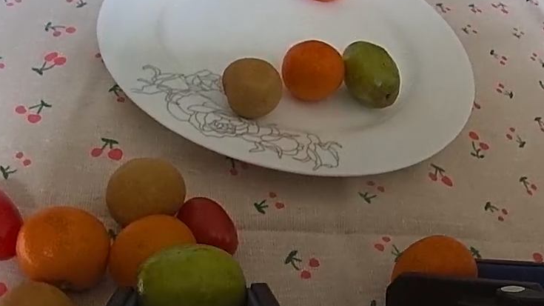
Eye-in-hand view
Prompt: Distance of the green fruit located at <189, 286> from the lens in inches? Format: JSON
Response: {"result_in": 5.6}

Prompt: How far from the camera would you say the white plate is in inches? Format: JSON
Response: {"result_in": 12.2}

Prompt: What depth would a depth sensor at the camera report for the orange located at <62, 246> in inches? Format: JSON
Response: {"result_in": 7.0}

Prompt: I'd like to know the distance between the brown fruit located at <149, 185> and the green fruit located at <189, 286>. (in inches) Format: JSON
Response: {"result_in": 2.6}

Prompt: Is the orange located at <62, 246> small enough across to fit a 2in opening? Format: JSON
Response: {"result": true}

